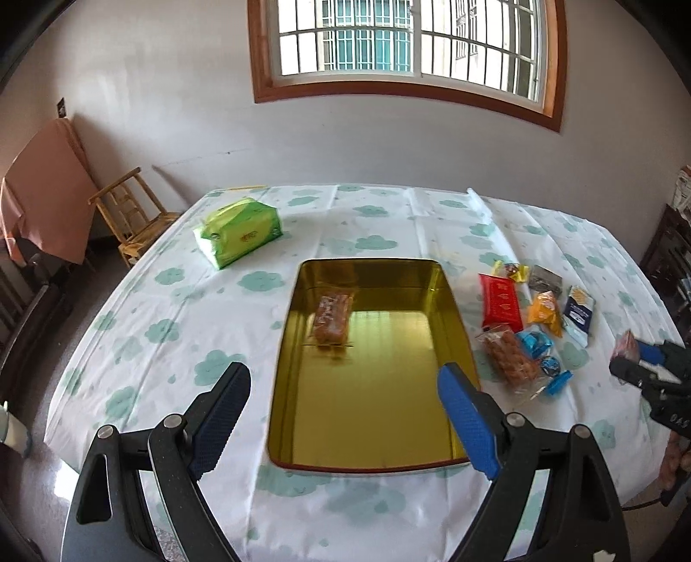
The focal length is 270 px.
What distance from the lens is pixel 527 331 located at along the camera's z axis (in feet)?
0.887

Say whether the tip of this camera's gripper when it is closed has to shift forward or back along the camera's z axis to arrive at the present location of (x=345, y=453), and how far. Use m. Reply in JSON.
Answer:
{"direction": "forward", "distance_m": 0.078}

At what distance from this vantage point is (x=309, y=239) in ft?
1.472

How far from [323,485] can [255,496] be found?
0.062 metres

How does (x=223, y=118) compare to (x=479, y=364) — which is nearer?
(x=479, y=364)

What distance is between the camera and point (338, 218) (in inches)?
19.71

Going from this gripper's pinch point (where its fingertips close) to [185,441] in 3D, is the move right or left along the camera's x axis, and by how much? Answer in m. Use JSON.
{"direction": "left", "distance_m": 0.049}

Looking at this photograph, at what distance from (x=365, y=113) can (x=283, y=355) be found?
46.31 inches

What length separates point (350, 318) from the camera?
0.301 meters

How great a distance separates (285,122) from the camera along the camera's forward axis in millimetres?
1061

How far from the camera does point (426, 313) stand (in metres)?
0.324

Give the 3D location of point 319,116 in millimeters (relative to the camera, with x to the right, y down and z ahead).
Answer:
(-115, -822, 1037)

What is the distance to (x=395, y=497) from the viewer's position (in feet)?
0.575

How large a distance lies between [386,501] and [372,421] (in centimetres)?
8.0

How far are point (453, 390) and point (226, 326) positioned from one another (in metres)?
0.294

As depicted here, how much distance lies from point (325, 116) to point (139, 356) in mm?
1197

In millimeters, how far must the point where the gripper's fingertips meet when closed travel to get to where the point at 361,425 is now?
132

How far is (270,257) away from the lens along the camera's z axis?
16.35 inches

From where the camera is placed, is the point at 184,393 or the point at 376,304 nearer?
the point at 184,393

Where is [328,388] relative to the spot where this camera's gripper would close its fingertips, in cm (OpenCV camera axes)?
(-1.6, 6.1, 12.6)

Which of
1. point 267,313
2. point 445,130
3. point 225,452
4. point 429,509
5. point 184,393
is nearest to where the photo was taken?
point 429,509

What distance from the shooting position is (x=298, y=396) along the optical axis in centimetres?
24.9

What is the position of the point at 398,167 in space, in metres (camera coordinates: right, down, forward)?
(0.262, -0.613, 1.173)

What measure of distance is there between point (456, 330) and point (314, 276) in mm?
186

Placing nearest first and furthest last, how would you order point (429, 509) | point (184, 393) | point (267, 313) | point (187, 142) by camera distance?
point (429, 509)
point (184, 393)
point (267, 313)
point (187, 142)

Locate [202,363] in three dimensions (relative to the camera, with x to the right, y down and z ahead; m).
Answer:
(-0.169, 0.083, 0.276)
